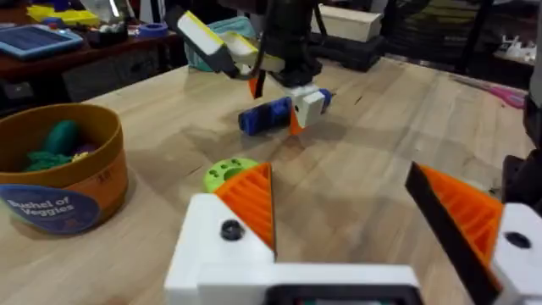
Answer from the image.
Query: Would you say the surface at (519,48) is behind the surface at (464,133), depth-wise, from the camera's view?
Result: yes
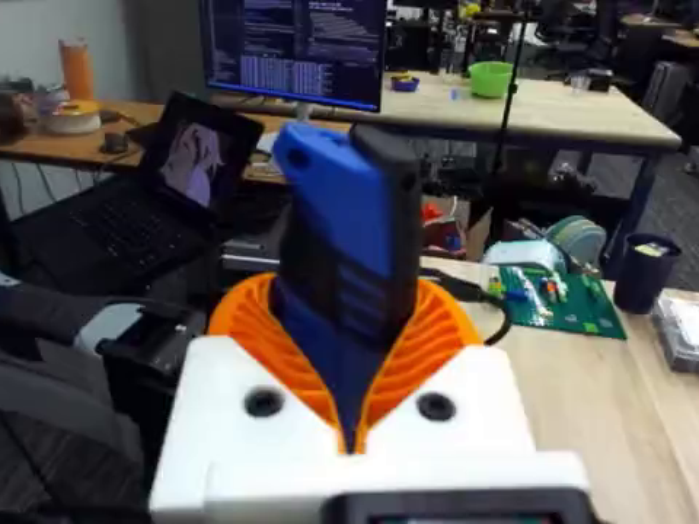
Query: Would you say the surface at (34,28) is behind the surface at (175,211), depth-wise, from the camera's view?
Result: yes
